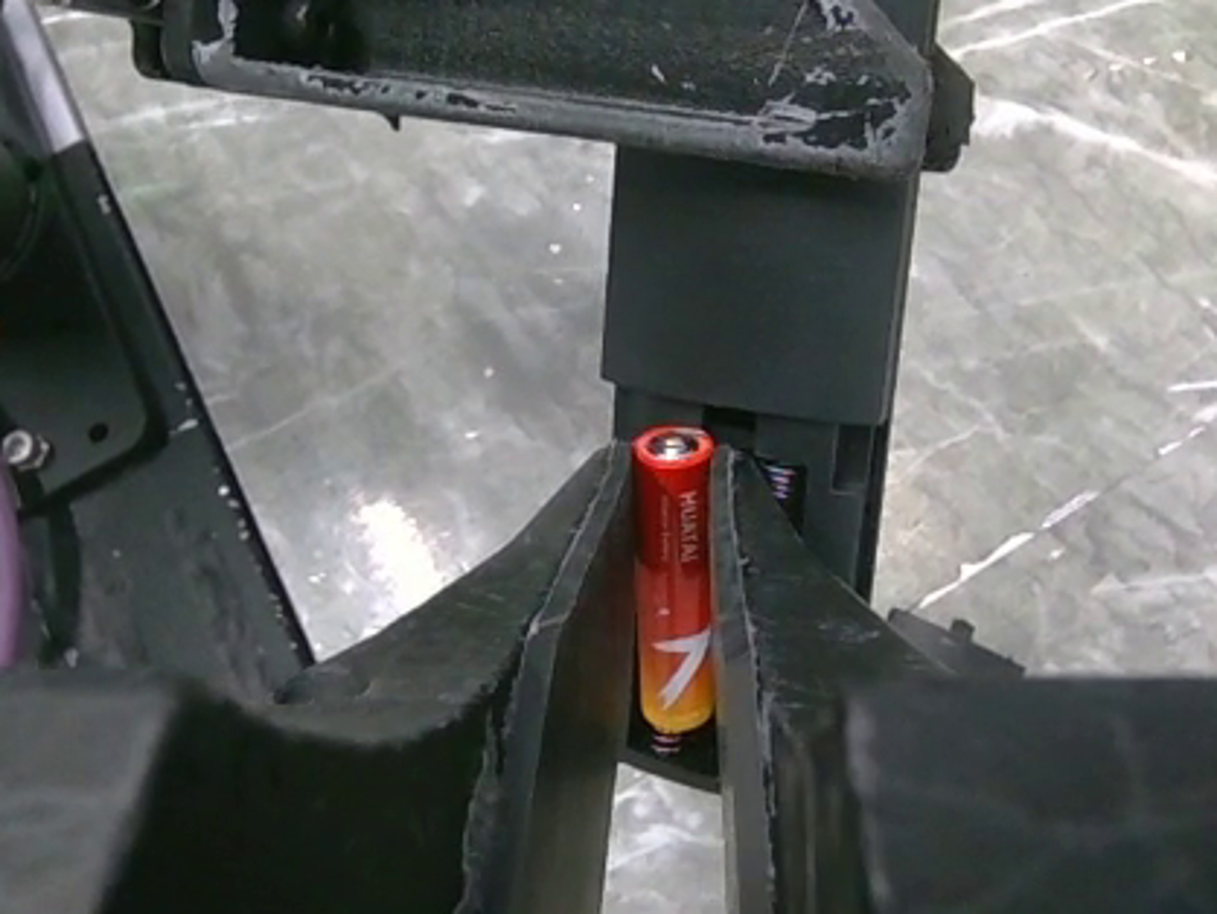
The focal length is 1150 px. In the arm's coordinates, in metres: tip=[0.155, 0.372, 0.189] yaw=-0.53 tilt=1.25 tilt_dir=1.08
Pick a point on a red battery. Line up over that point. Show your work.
Red battery: pixel (668, 650)
Spot straight below the gripper: (670, 478)
Error right in the image ~ 0.000 m
Error up in the image ~ -0.021 m
Image right, in the arm's axes = (cos(yaw), sin(yaw)) = (cos(-0.53), sin(-0.53)) = (0.863, -0.506)
Image up, in the arm's axes = (-sin(yaw), cos(yaw)) = (0.506, 0.863)
Move = error right * image right + error up * image up = 0.000 * (0.863, -0.506) + (-0.021) * (0.506, 0.863) = (-0.011, -0.018) m
Goal = tip + move = (0.155, 0.372) + (-0.011, -0.018) = (0.144, 0.354) m
Distance to move = sqrt((-0.011)**2 + (-0.018)**2) = 0.021 m
Lined up already (within 0.02 m)? 0.021 >= 0.02, so no
